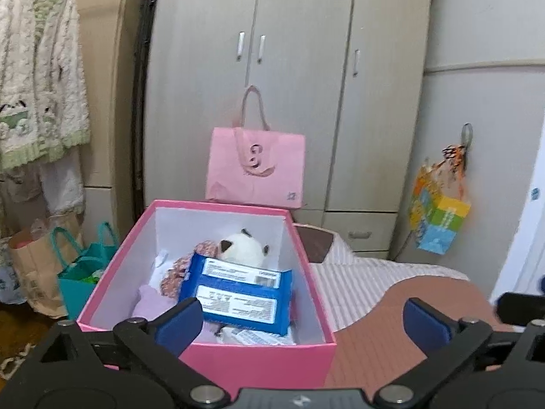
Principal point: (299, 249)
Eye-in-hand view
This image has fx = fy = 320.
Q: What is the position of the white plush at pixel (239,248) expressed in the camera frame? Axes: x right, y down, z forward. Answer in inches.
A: (-3.2, 1.3, 17.4)
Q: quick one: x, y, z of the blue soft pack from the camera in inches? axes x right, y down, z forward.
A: (-2.5, 3.2, 14.1)
